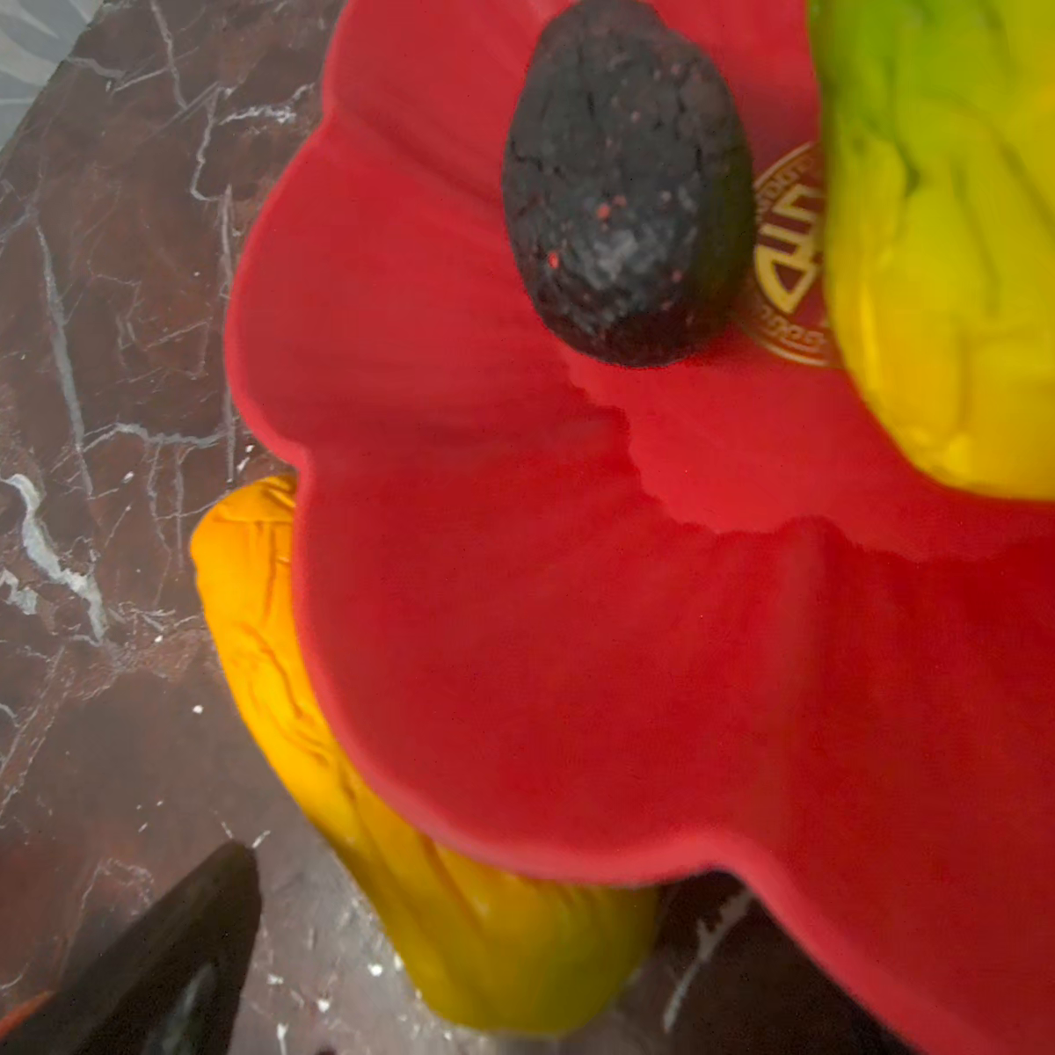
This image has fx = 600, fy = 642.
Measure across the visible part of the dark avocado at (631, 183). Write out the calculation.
True size ≈ 4.3 cm
Edges: (502, 183), (751, 183)
Apparent size = 751 - 502 = 249 px
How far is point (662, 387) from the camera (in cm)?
13.7
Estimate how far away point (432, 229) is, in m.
0.149
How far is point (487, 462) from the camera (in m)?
0.126
